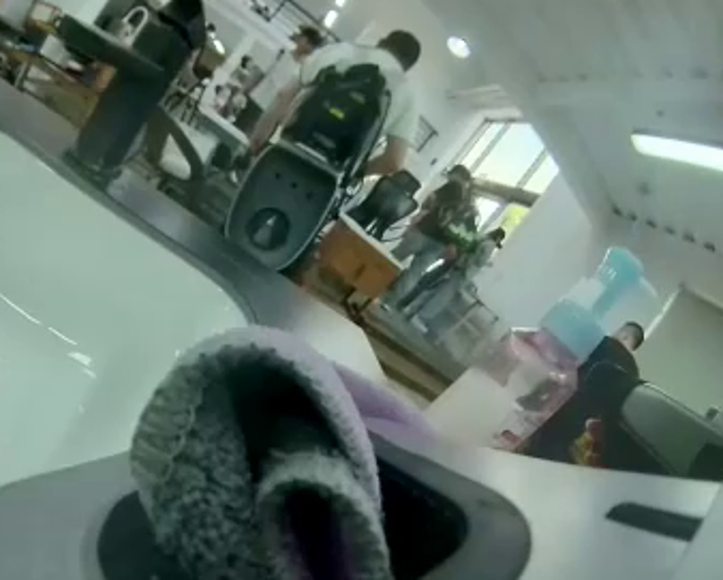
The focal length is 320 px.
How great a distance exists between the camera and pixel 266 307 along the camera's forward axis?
1.010 ft

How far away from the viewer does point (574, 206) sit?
400.4cm

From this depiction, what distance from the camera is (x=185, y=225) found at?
303mm

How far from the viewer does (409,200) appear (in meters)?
3.002

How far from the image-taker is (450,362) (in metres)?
3.783

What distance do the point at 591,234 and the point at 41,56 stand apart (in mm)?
5618

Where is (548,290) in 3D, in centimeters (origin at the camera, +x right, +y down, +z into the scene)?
(229.3, 2.9, 384.5)

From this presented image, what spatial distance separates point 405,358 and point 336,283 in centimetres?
96.0

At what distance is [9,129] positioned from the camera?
0.162 meters

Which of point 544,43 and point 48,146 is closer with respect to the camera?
point 48,146

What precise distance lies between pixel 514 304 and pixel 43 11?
17.606 ft

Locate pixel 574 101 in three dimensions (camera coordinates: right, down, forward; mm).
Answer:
(1776, -1443, 2209)

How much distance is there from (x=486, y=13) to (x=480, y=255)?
104.71 inches

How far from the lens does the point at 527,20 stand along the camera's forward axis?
1.956m

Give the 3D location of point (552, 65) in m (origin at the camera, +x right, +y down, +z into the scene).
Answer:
(1.691, -1.807, 2.240)

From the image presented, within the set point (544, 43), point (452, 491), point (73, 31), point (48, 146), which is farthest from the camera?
point (544, 43)

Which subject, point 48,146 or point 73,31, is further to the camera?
point 48,146

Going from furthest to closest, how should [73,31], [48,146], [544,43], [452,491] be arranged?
[544,43] → [48,146] → [73,31] → [452,491]

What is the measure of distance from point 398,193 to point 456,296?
1775mm

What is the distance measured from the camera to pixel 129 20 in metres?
1.556

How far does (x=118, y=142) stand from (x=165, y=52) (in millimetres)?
95

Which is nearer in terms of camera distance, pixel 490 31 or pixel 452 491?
pixel 452 491

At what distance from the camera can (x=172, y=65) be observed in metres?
0.221
